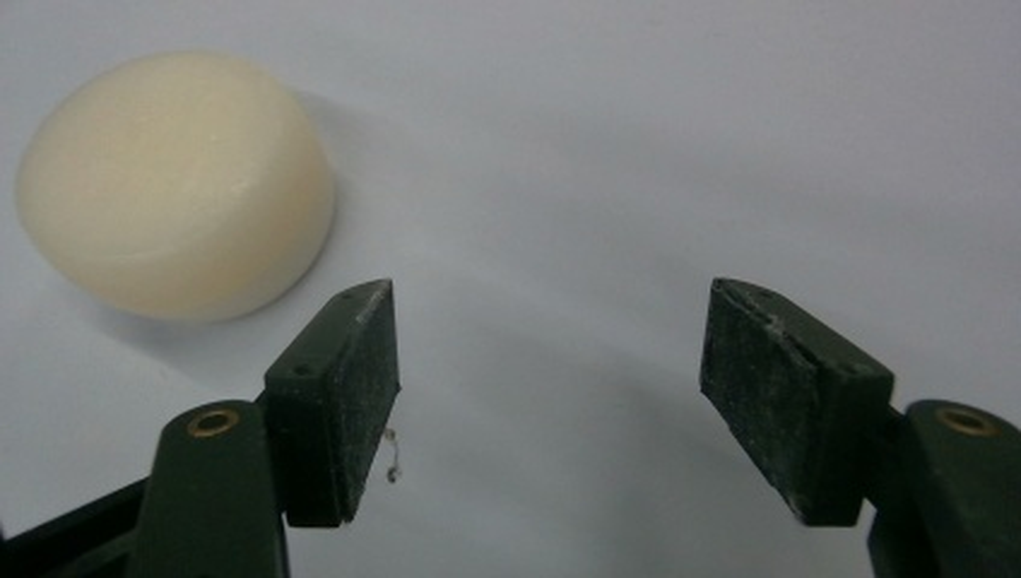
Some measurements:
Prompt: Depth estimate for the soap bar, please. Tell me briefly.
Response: In camera coordinates, the soap bar has a depth of 11.1 cm.

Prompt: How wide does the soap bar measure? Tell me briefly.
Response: The width across the soap bar works out to 6.7 cm.

